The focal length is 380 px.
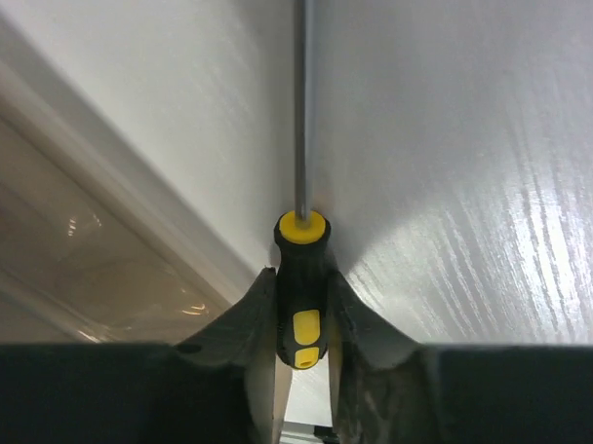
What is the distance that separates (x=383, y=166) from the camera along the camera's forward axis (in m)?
0.102

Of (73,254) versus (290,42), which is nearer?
(290,42)

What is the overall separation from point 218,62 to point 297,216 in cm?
4.7

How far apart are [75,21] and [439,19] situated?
0.088 m

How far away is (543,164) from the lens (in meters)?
0.088

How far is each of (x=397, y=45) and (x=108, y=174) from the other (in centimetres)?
11.1

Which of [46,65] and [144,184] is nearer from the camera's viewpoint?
[46,65]

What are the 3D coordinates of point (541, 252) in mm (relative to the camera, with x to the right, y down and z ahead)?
(71, 9, 107)

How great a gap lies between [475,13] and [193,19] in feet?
0.198

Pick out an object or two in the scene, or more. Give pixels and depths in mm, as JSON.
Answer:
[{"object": "white tabletop", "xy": [458, 187], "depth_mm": 100}, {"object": "black-and-yellow screwdriver", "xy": [302, 284], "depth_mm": 126}, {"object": "beige toolbox", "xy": [78, 255], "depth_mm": 197}]

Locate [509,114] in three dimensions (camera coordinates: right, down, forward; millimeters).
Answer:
(47, -24, 82)

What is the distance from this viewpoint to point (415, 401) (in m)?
0.035

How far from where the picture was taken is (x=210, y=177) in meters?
0.126

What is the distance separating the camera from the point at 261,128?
0.105 metres

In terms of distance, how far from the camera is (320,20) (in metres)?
0.080

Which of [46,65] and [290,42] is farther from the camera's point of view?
[46,65]

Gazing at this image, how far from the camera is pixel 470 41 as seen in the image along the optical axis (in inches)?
2.93

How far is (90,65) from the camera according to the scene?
107mm
